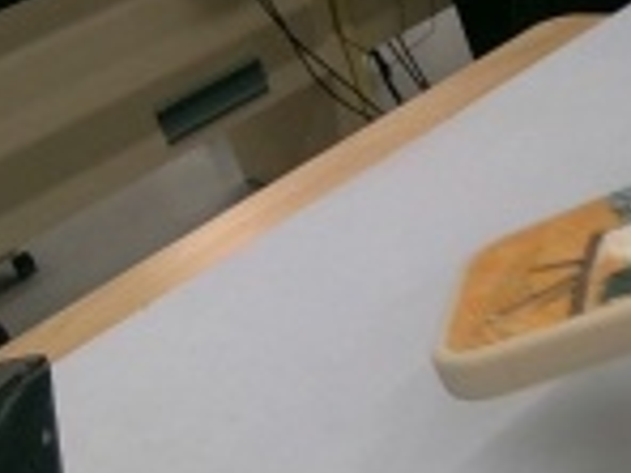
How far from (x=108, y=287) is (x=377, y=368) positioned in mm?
236

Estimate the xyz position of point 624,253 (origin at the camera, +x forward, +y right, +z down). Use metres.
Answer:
(0.209, 0.071, 0.004)

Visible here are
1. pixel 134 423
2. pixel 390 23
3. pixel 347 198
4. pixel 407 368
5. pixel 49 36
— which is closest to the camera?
pixel 407 368

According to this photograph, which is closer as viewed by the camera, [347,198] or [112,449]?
[112,449]

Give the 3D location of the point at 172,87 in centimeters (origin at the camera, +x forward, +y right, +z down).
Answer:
(156.4, -22.8, -23.9)

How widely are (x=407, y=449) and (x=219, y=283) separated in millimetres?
170

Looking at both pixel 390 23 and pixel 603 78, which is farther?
pixel 390 23

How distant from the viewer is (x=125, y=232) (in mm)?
2254

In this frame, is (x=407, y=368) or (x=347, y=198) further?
(x=347, y=198)

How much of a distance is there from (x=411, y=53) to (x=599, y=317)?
1675mm

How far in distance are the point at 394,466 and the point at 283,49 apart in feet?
4.716

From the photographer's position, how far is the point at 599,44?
0.542 meters

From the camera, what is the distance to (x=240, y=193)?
2.220 meters

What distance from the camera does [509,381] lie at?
0.199 metres

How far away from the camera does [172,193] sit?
2.360 metres

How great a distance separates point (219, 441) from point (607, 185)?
0.650ft

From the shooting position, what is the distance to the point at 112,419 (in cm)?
36.2

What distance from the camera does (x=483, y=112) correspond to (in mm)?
509

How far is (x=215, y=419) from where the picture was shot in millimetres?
339

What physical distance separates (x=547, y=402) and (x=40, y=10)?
4.215 feet

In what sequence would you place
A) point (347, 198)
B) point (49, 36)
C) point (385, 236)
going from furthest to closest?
point (49, 36), point (347, 198), point (385, 236)

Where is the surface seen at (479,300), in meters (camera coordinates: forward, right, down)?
(0.223, 0.040, 0.016)

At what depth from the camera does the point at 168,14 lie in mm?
1531
